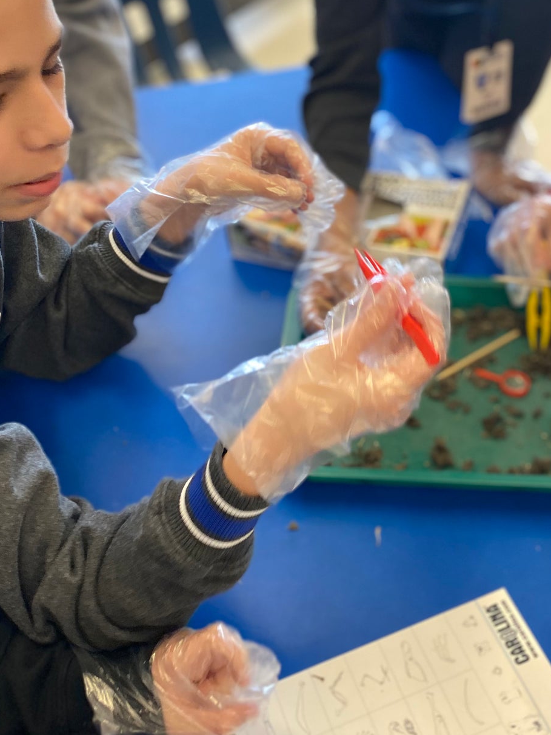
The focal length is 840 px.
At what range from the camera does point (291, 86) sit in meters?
1.47

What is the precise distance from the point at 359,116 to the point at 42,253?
53cm

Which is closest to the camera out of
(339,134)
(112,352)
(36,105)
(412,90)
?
(36,105)

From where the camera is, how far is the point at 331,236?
3.57 feet

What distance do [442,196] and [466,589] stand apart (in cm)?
61

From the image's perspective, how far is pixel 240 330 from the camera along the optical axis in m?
1.07

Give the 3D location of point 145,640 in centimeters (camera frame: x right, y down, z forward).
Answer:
(-11, 23, 75)

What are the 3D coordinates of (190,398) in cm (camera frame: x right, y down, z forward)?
(-8, 3, 77)

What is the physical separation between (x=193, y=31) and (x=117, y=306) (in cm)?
122

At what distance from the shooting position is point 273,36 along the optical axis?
306 centimetres

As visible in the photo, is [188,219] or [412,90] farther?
[412,90]

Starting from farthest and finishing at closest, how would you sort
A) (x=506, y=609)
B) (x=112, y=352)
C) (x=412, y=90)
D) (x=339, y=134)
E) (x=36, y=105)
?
(x=412, y=90) > (x=339, y=134) > (x=112, y=352) > (x=506, y=609) > (x=36, y=105)

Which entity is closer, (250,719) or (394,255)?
(250,719)

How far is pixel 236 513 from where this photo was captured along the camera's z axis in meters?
0.67

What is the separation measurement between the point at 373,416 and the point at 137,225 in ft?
1.20

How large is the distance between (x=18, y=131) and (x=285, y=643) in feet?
1.65

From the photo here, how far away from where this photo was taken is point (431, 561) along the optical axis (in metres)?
0.84

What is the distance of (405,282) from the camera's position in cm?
69

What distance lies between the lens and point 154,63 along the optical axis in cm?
291

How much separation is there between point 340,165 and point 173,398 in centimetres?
45

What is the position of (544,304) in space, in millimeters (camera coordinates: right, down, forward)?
(333, -78, 1016)

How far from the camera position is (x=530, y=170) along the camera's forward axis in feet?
4.61
